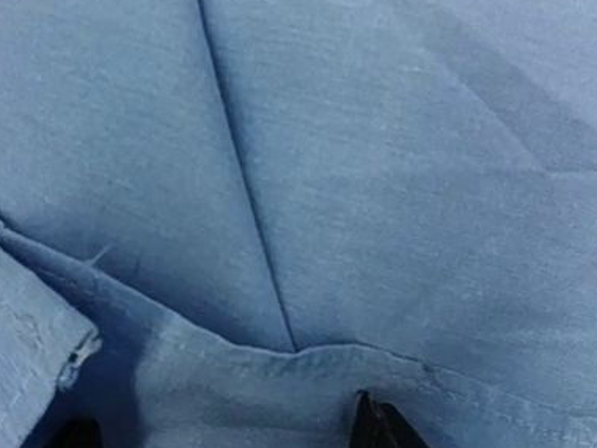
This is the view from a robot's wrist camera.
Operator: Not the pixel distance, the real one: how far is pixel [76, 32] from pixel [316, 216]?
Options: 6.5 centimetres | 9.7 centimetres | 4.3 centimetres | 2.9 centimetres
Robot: 6.5 centimetres
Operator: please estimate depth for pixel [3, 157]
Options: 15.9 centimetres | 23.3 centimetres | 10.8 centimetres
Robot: 10.8 centimetres
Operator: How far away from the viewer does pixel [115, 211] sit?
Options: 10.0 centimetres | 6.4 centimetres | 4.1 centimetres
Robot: 10.0 centimetres
